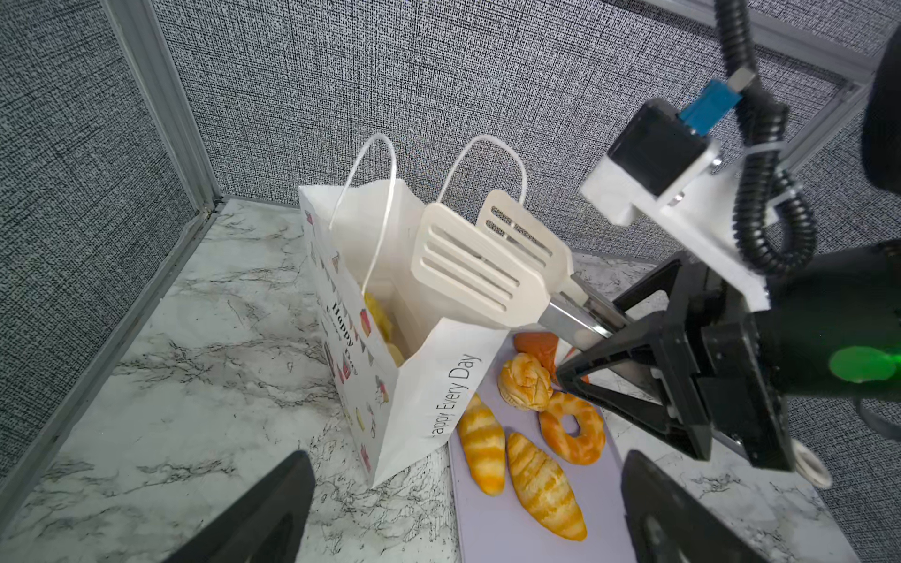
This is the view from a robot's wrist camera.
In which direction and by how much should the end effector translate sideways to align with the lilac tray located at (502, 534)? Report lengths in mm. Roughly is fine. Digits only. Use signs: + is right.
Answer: +51
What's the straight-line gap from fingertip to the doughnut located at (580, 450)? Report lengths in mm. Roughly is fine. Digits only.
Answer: 445
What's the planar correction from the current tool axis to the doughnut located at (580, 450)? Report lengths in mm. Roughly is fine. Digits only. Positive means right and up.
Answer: (+175, -322)
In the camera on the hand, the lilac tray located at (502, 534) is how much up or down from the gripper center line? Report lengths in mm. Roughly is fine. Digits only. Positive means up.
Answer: -353
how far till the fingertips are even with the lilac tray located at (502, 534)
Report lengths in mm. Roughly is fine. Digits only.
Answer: 164
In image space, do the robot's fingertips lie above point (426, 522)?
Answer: yep
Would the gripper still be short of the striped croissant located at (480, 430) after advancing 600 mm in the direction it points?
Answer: nope
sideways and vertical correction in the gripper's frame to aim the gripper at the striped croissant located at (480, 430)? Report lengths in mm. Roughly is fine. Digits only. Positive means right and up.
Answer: (+26, -276)
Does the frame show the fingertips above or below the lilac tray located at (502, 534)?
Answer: above
